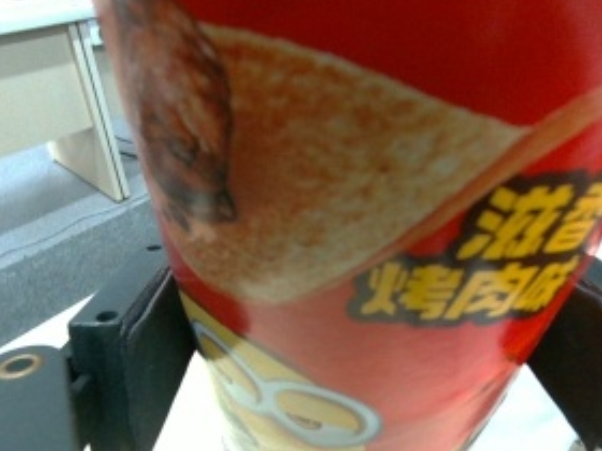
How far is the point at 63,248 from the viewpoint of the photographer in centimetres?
164.1

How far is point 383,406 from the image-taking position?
65 mm

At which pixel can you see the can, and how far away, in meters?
(398,185), 0.042 meters

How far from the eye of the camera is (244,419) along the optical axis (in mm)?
77

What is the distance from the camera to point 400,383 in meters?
0.062

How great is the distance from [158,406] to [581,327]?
73 millimetres

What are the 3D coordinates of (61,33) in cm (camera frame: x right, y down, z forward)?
(-74.0, -59.6, 146.4)

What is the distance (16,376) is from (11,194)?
85.29 inches

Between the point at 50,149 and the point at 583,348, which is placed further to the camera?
the point at 50,149

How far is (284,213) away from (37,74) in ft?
5.572

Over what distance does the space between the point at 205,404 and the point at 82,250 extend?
1.392 metres

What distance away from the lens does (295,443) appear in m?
0.074

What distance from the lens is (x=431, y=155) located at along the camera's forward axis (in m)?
0.040

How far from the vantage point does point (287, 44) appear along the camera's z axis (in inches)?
1.41

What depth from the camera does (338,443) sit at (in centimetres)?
7.2

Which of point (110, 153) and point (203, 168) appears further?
point (110, 153)

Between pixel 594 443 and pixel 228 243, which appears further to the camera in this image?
pixel 594 443

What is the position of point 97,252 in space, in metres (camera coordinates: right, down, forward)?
(-0.701, 0.093, 1.635)
